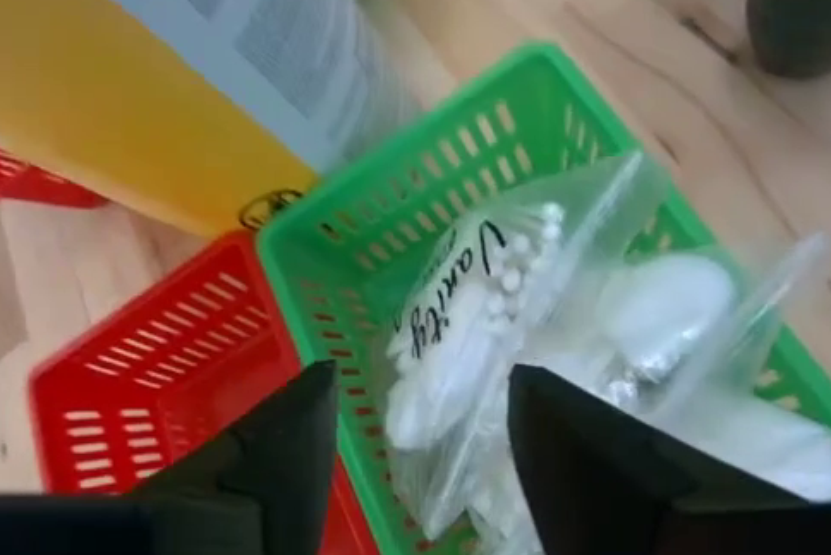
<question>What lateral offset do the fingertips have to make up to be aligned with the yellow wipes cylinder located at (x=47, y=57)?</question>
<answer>Should be 76 millimeters left.</answer>
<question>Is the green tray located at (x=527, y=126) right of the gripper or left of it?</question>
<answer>Right.</answer>
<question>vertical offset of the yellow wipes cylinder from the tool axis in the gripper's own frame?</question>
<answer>Estimate: 60 millimeters up.</answer>
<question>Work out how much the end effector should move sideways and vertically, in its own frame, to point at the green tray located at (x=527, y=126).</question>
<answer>It's 42 millimeters right and 40 millimeters up.</answer>
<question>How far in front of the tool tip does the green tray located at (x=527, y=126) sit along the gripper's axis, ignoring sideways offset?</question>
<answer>Around 97 millimeters to go.</answer>
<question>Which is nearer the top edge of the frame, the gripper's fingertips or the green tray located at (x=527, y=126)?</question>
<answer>The green tray located at (x=527, y=126) is nearer the top of the frame than the gripper's fingertips.</answer>
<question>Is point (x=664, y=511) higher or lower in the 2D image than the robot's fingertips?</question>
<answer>Point (x=664, y=511) is lower in the 2D image.</answer>
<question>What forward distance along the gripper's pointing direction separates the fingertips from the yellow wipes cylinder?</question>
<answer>The yellow wipes cylinder is 24 millimeters ahead.</answer>
